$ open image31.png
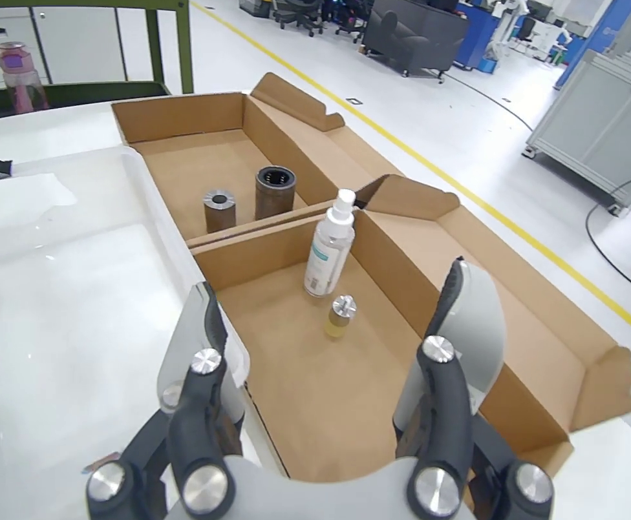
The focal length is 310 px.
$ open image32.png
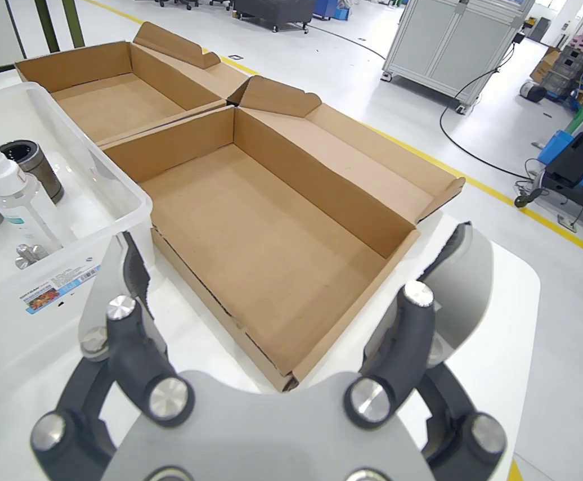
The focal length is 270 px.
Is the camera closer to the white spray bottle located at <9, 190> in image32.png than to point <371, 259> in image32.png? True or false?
True
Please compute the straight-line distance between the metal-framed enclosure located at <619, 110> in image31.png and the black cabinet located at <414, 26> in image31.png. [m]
Estimated: 2.16 m.
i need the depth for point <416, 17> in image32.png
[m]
Looks like 2.30 m.
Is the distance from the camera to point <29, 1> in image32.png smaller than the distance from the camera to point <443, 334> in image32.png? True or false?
False
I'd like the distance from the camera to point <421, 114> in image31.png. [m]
Estimated at 2.75 m.
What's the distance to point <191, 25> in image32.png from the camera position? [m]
About 2.84 m.
